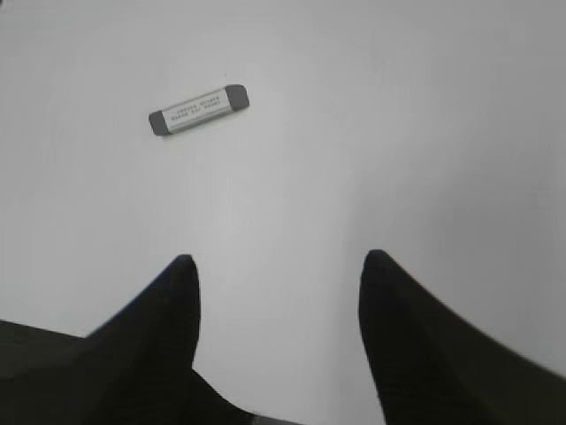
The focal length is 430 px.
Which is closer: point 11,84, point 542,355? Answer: point 542,355
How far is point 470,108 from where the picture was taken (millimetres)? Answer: about 259 mm
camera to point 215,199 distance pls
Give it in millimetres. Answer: about 282 mm
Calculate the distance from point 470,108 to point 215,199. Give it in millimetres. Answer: about 166 mm
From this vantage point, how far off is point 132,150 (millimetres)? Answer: about 290 mm
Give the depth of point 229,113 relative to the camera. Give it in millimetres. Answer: about 279 mm
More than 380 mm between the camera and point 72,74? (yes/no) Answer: no
